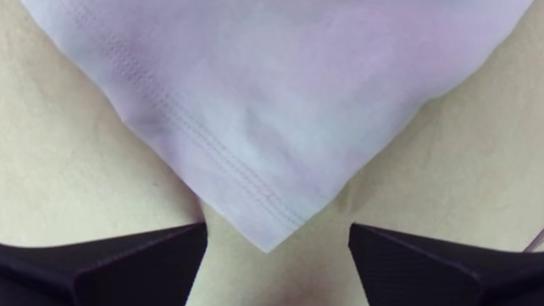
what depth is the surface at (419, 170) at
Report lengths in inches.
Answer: Depth: 4.6 in.
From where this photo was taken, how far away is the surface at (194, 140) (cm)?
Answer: Approximately 9.7 cm.
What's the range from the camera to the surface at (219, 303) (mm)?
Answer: Roughly 131 mm from the viewpoint.
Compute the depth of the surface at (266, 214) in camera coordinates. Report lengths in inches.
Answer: Close to 4.4 in.
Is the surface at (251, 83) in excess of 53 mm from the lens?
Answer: yes
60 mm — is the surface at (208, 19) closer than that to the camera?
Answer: no
